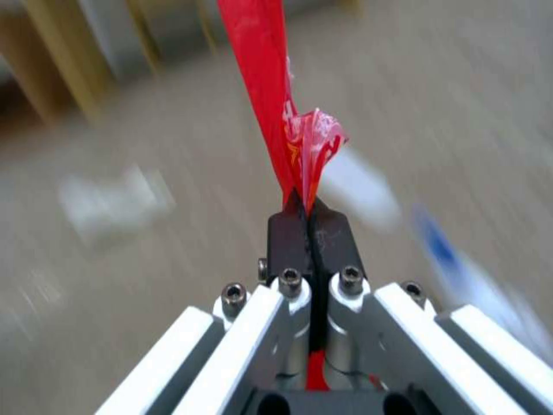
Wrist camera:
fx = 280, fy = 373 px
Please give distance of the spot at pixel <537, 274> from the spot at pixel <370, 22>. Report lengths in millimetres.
Around 997 mm, point to point.

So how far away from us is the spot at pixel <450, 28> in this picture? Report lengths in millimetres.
Its depth is about 951 mm.

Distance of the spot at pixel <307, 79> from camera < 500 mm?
no

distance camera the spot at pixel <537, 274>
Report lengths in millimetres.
About 402 mm.

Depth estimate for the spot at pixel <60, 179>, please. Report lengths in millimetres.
Maybe 962 mm.

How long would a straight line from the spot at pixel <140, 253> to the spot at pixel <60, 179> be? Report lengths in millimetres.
Roughly 567 mm in a straight line.

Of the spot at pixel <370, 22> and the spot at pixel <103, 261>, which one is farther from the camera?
The spot at pixel <370, 22> is further away.

